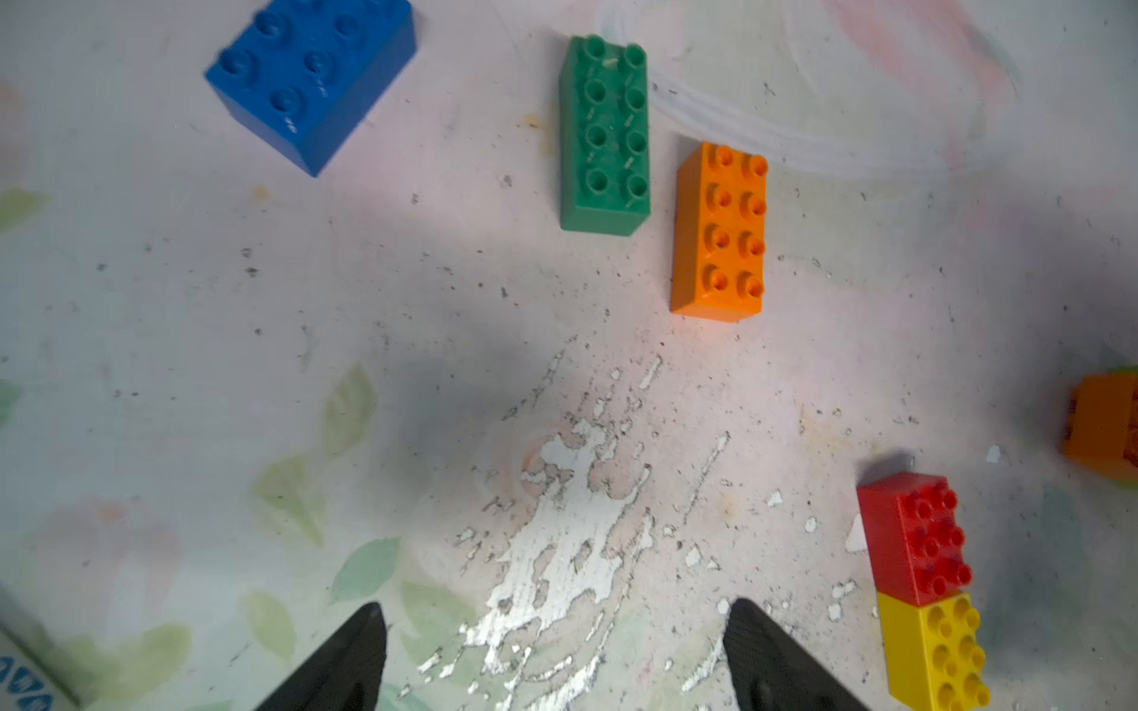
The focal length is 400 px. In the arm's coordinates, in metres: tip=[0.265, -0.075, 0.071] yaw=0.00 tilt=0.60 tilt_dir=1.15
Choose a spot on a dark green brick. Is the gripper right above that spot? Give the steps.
Dark green brick: at (604, 134)
Where the gripper would land: (512, 530)
Error right in the image ≈ 0.031 m
Error up in the image ≈ 0.142 m
Image right, in the arm's axes = (cos(yaw), sin(yaw)) = (cos(0.00), sin(0.00)) = (1.000, 0.000)
Image up, in the arm's axes = (-sin(yaw), cos(yaw)) = (0.000, 1.000)
Move = error right × image right + error up × image up = 0.031 × (1.000, 0.000) + 0.142 × (0.000, 1.000) = (0.031, 0.142) m
New position = tip + move = (0.265, -0.075) + (0.031, 0.142) = (0.296, 0.067) m
Distance to move = √(0.031² + 0.142²) = 0.145 m
Lined up (within 0.02 m)? 0.145 ≥ 0.02, so no
